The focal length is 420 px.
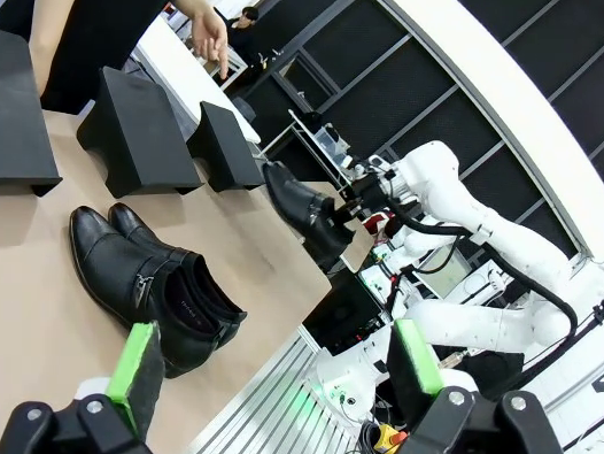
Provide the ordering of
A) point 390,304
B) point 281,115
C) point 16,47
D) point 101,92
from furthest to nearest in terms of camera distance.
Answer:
point 281,115 → point 390,304 → point 101,92 → point 16,47

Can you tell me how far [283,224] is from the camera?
4.263 ft

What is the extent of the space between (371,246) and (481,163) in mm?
2152

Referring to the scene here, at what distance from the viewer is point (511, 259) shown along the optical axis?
0.810 m

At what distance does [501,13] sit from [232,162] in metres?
3.871

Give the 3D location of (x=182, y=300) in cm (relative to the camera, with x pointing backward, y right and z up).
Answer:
(-50.8, -15.1, -9.4)

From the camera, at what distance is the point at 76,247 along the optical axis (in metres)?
0.494

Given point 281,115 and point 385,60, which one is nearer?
point 385,60

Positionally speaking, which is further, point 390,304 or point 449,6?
point 449,6

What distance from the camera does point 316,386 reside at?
1053 mm

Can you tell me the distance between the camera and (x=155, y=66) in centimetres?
128.8

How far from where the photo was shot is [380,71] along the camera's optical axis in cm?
418.7

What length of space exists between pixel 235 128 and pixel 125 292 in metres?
0.783

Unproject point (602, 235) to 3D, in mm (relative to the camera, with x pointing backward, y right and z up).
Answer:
(-3463, 3056, -103)

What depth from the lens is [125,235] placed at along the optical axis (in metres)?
0.576

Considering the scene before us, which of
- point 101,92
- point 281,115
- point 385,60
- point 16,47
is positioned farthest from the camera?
point 281,115

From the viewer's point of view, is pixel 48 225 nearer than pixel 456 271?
Yes

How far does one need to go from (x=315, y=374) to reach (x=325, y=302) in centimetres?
124.7

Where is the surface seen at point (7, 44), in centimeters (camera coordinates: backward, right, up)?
(-43.8, -40.9, 25.5)

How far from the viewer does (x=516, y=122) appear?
145.19 inches

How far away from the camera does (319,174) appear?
4578mm

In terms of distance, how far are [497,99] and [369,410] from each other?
3626 millimetres

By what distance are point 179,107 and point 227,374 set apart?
0.948 m
